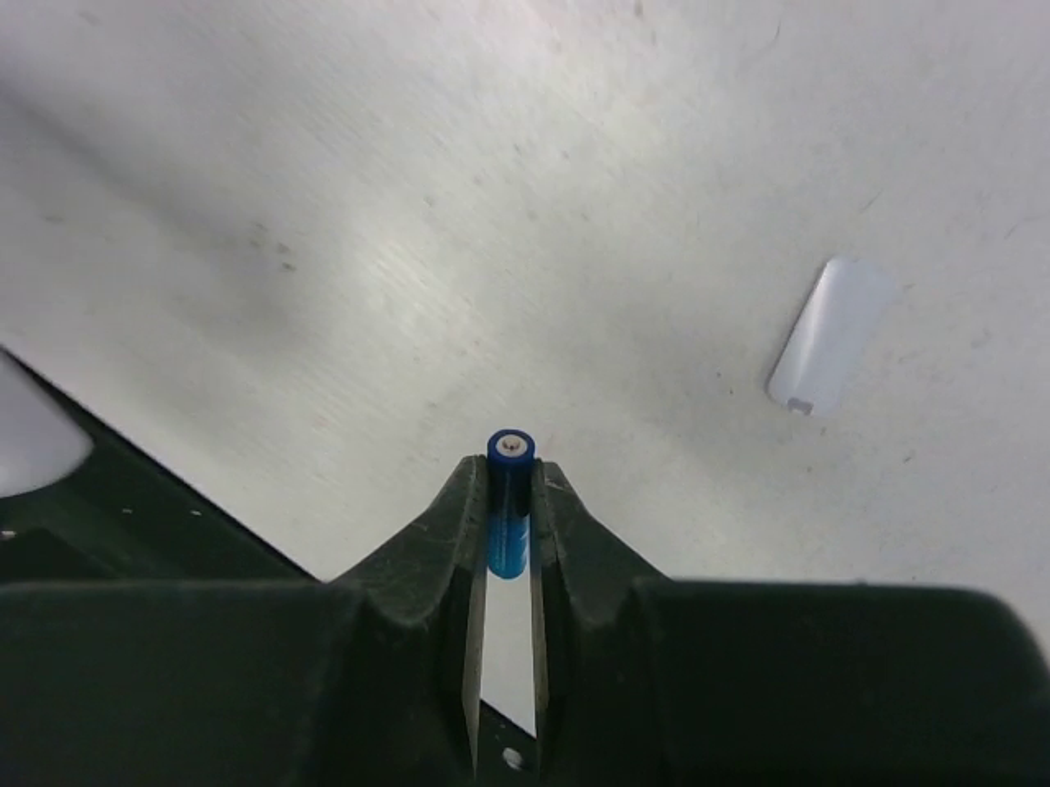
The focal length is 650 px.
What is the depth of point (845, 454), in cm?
26.6
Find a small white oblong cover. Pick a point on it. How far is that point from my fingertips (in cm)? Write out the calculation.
Where the fingertips would meet: at (508, 472), depth ~ 14.9 cm
Small white oblong cover: at (855, 291), depth ~ 24.4 cm
Forward = object depth - fingertip depth = 24.4 - 14.9 = 9.5 cm
Right of the fingertips ~ 13.0 cm
Down from the fingertips ~ -5.7 cm
Distance = sqrt(forward**2 + right**2 + down**2) = sqrt(9.5**2 + 13.0**2 + (-5.7)**2) = 17.1 cm
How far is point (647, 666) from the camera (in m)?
0.032
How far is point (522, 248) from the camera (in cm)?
25.0
